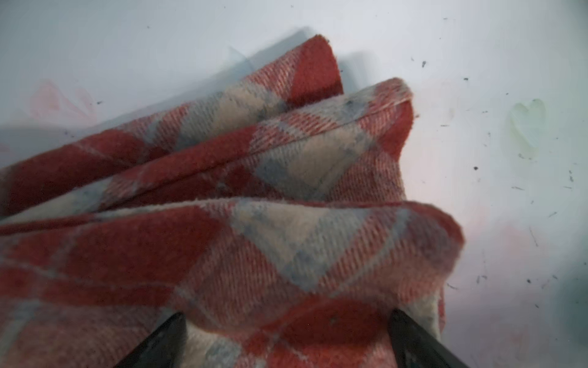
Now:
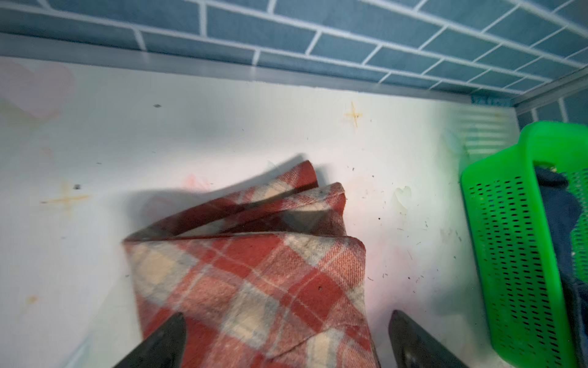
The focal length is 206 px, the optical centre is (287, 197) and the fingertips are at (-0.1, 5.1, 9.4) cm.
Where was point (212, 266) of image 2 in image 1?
[43, 304]
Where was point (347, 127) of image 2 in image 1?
out of view
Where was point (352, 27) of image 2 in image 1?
out of view
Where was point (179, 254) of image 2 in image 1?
out of view
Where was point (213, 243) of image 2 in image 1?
[18, 249]
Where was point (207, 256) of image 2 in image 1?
[11, 284]
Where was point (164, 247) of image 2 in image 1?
out of view
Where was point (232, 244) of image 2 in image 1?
[79, 246]
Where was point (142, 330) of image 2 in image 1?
out of view
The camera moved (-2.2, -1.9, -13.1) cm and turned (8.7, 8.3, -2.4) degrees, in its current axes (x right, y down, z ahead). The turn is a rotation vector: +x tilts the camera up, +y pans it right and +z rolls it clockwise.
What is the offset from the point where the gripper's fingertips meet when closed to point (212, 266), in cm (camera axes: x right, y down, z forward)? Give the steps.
Match in image 1: (43, 304)
Lens distortion: small
Without the rotation = (43, 304) rotated by (-8.7, -8.3, 2.4) degrees = (-89, 365)
Parallax in x = -89 - 212 = -301 px
Pixels from centre = -89 - 287 = -376 px
Depth = (focal length * move right - pixels from centre * move ahead) / parallax = (206 * (-2.2) - (-376) * (-13.1)) / (-301) = (-453.2 - 4925.6) / (-301) = -5378.8 / (-301) = 17.9 cm
Right of the camera ~ -6.5 cm
Down from the camera ~ 5.6 cm
Offset = (right, down, depth) - fingertips = (-6.5, 5.6, 17.9) - (-0.1, 5.1, 9.4) = (-6.4, 0.5, 8.5) cm
Between the fingers? no
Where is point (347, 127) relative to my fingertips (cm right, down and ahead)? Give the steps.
Match in image 1: out of view, so can't triangulate
Depth ~ 28.8 cm
Right of the camera ~ 8.4 cm
Down from the camera ~ -9.2 cm
Offset = (right, down, depth) - fingertips = (8.4, -9.2, 28.8) - (-0.1, 5.1, 9.4) = (8.5, -14.3, 19.4) cm
Between the fingers? no
